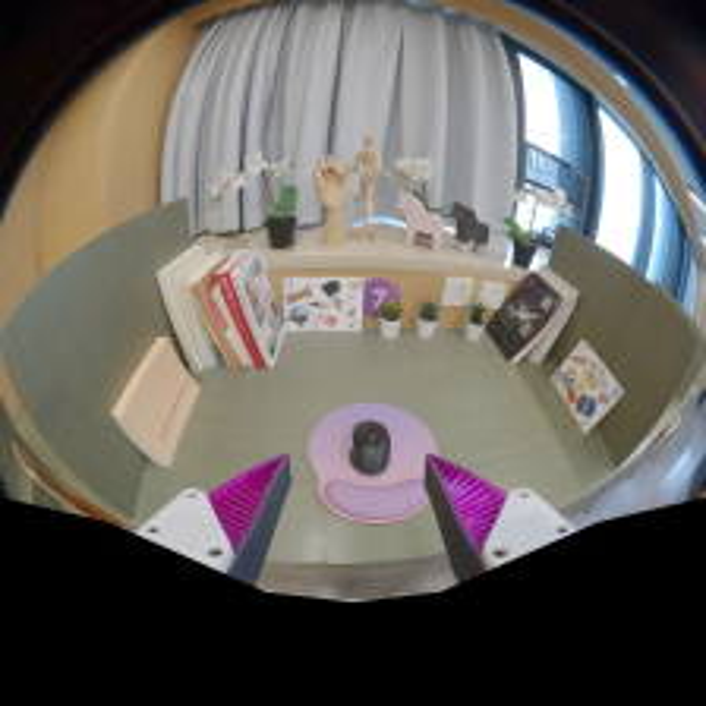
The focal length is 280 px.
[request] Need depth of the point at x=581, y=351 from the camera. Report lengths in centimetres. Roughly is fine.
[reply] 54 centimeters
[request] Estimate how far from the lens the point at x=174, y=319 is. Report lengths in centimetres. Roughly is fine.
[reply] 51 centimeters
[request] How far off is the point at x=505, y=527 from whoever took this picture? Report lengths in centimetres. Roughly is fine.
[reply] 7 centimeters
